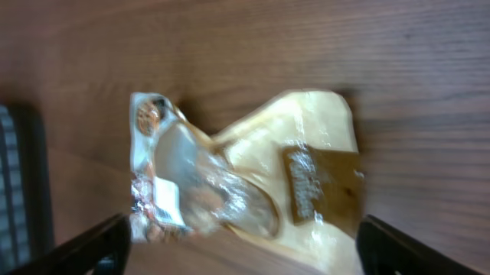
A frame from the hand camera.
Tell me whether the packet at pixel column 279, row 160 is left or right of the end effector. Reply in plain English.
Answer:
The lateral correction needed for the packet at pixel column 279, row 160 is to the right.
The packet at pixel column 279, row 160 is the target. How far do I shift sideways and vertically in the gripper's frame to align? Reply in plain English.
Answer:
Aligning the claw with the packet at pixel column 279, row 160 in the end effector's frame takes 28 mm right and 28 mm down.
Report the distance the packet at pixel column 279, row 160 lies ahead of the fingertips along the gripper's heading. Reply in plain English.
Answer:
The fingertips would draw even with the packet at pixel column 279, row 160 after a forward move of 98 mm.
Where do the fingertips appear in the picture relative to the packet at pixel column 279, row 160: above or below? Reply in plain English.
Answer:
The fingertips appear below the packet at pixel column 279, row 160 in the picture.
